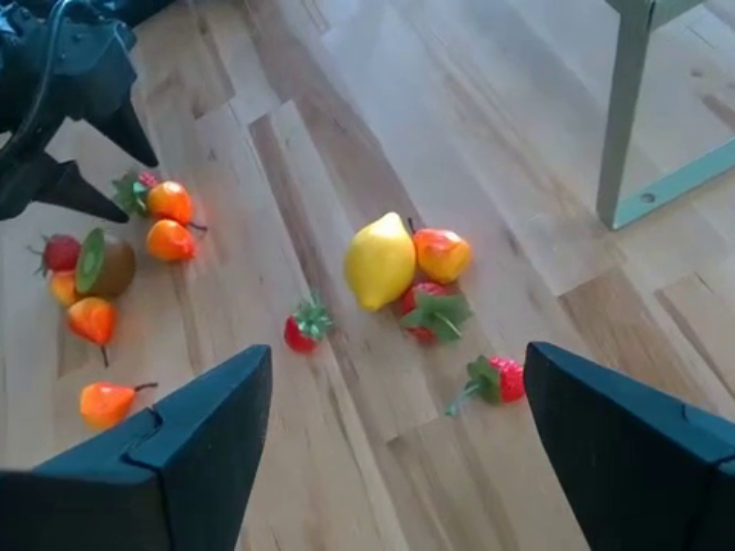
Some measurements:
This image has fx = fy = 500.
Prompt: Find the difference in distance from the camera, point (31, 152) versus point (202, 430).
Response: 23 cm

Prompt: Which is farther away in this picture, point (469, 424) or point (268, 265)?
Response: point (268, 265)

Prompt: depth of the lemon at (380, 260)
Response: 28 cm

